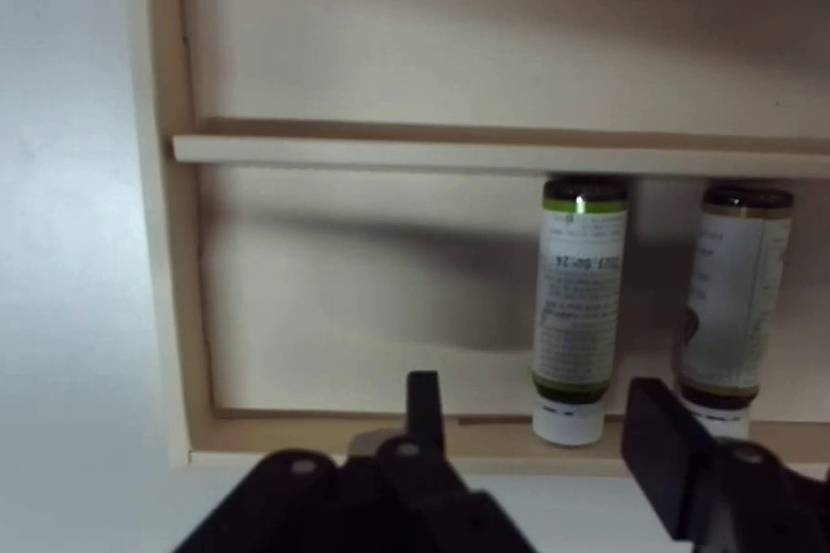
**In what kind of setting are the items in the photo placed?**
They are placed in a pale wooden rack or shelf unit with a horizontal divider.

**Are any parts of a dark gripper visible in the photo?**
Yes, parts of a dark gripper are visible along the lower edge of the photo.

**Estimate the actual length of the green-banded vial near column 580, row 290. Tell me briefly.**
Somewhere around 0.082 metres.

**Judging by the image, how wide do you think the green-banded vial near column 580, row 290 is? Tell me briefly.**
Approximately 0.024 metres.

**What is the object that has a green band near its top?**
It is a small bottle with a printed label.

